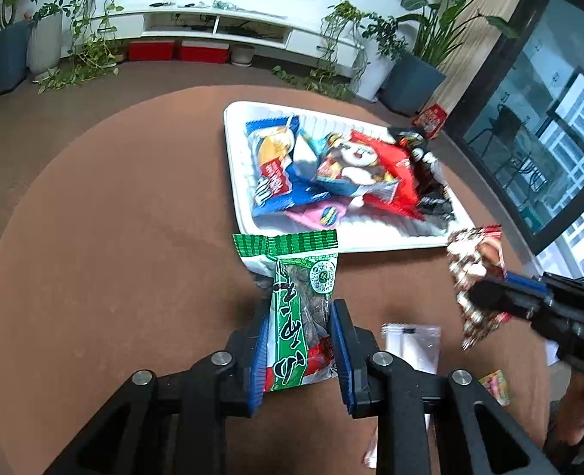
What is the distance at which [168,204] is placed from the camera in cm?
19.1

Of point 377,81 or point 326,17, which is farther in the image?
point 377,81

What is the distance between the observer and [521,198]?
1.667 m

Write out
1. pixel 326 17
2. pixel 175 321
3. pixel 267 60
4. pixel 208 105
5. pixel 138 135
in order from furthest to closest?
pixel 267 60 > pixel 326 17 > pixel 208 105 > pixel 138 135 > pixel 175 321

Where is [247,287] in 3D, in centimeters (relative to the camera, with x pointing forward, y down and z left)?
(17.2, 3.3, 3.0)

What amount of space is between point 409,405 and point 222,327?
120 mm

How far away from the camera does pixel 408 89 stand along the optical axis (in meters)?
1.585

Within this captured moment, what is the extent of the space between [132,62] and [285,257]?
1894 mm

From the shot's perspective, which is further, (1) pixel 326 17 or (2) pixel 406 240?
(1) pixel 326 17

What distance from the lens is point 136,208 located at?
17.9 centimetres

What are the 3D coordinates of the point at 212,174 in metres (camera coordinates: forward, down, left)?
(0.225, -0.056, 0.071)

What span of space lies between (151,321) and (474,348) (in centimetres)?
27.0

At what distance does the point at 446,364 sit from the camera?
175 millimetres

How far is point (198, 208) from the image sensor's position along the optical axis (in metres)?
0.198

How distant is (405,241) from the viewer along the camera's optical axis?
0.204 m

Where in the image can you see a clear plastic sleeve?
(413, 343)

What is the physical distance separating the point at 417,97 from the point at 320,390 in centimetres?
211.2

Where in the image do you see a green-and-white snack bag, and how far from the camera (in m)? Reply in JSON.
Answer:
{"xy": [299, 309], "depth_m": 0.113}

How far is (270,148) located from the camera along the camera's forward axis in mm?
215
